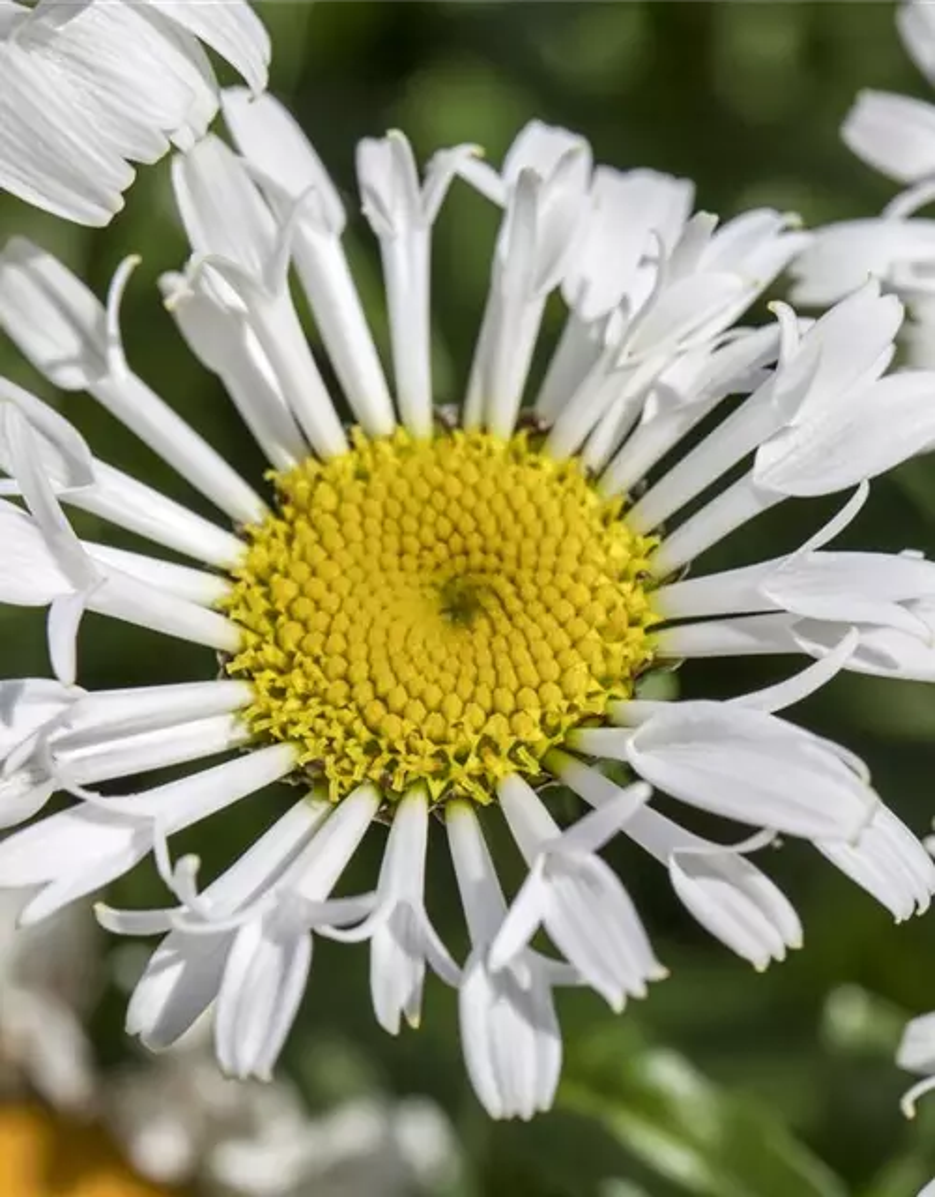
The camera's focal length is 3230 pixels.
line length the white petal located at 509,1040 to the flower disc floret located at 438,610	3 cm
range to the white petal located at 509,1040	18 cm
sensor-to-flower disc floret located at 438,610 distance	20 cm
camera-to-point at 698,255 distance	20 cm
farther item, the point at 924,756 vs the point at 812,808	the point at 924,756
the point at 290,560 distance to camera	20 cm
